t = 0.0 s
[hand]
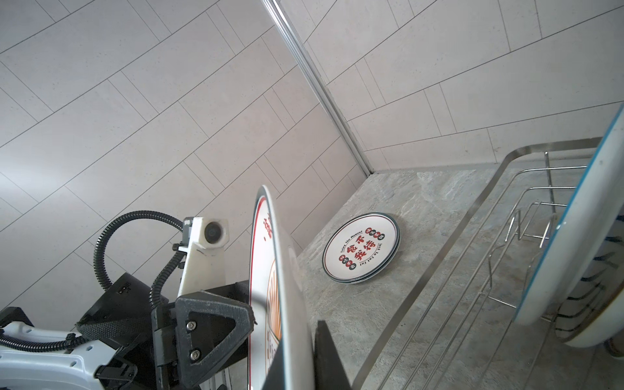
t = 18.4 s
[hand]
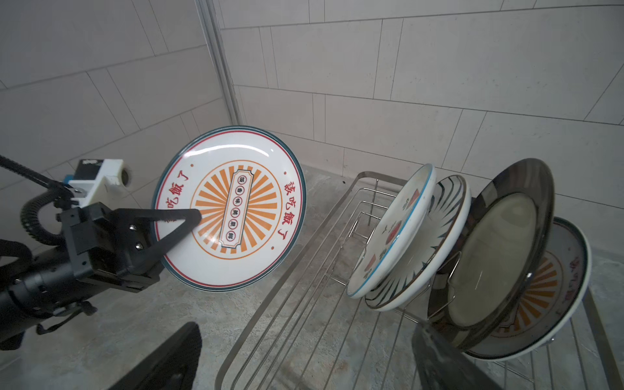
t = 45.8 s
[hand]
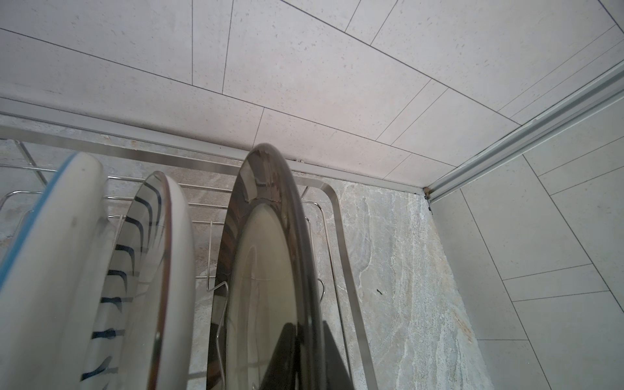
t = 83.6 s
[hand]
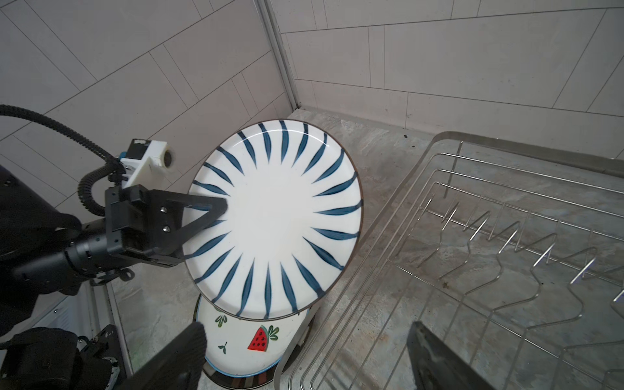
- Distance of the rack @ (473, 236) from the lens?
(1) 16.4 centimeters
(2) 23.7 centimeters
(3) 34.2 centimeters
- (3) 34.2 centimeters
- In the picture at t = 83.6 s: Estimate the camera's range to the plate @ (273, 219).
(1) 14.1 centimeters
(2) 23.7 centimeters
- (2) 23.7 centimeters
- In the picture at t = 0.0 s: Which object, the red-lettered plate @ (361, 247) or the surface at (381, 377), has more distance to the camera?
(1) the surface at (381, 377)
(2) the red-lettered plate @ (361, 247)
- (2) the red-lettered plate @ (361, 247)
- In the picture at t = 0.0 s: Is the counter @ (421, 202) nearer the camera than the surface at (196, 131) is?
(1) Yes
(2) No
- (1) Yes
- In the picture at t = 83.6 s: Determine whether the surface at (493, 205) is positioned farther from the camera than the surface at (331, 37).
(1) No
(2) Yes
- (1) No
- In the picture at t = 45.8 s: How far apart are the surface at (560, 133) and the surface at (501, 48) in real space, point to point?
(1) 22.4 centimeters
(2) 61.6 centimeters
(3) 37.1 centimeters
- (1) 22.4 centimeters
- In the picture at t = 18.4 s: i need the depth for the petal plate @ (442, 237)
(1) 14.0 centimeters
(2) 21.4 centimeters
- (2) 21.4 centimeters
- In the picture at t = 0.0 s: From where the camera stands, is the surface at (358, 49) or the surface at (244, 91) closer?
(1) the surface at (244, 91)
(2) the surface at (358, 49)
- (2) the surface at (358, 49)
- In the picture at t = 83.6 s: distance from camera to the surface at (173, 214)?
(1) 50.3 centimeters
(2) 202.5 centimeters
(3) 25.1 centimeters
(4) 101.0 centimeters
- (3) 25.1 centimeters
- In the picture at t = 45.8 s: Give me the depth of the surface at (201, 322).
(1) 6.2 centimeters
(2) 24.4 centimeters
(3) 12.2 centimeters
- (2) 24.4 centimeters
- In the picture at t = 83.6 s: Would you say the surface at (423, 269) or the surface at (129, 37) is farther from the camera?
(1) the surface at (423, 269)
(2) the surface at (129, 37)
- (2) the surface at (129, 37)
